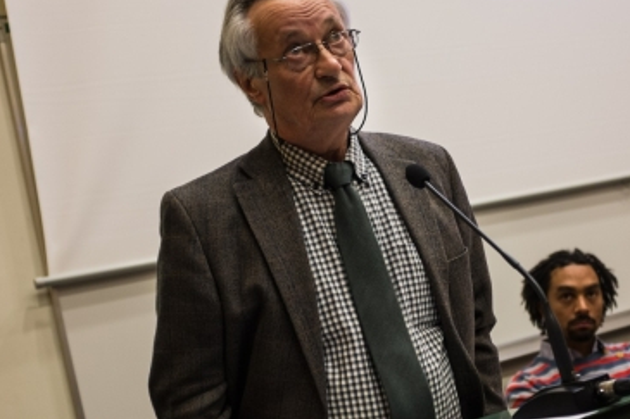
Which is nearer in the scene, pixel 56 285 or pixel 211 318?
pixel 211 318

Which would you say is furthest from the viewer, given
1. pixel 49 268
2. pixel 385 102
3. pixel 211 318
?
pixel 385 102

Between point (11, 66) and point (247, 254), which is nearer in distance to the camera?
point (247, 254)

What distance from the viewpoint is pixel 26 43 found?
9.11 feet

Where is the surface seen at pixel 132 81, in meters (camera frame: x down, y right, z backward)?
(-0.36, -0.51, -2.89)

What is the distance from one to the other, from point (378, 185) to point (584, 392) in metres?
0.58

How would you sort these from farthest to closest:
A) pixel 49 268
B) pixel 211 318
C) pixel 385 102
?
pixel 385 102 > pixel 49 268 > pixel 211 318

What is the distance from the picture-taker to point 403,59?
330 cm

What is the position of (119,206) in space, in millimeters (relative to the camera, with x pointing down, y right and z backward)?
(-9, -533, -2834)

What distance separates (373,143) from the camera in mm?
1788

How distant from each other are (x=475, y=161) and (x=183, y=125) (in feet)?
3.26

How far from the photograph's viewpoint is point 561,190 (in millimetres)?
3498

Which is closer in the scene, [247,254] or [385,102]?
[247,254]

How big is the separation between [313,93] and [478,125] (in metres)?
1.82

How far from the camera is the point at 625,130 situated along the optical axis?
365 cm

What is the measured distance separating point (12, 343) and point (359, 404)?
4.85ft

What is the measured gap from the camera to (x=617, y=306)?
359 cm

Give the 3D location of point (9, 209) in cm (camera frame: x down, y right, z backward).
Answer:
(0, -82, -278)

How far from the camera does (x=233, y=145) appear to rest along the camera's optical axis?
303 cm

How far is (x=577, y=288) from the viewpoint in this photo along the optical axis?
10.4ft

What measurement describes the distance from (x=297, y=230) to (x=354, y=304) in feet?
0.49

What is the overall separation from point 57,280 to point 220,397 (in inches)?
49.9

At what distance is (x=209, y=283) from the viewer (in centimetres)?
157
